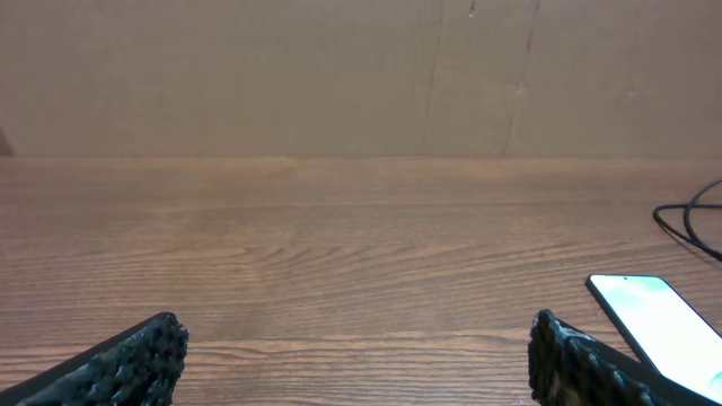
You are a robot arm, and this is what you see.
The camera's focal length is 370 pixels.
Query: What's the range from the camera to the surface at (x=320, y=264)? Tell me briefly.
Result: Approximately 379 mm.
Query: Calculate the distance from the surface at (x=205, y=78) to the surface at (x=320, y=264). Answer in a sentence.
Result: I get 363 mm.
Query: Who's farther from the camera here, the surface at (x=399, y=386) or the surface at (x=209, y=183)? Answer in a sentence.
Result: It would be the surface at (x=209, y=183).
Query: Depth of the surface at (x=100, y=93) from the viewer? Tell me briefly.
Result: Somewhere near 552 mm.
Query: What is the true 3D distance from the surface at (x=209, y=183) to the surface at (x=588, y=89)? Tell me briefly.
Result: Close to 618 mm.
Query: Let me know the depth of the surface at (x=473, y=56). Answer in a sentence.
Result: I'd say 564 mm.
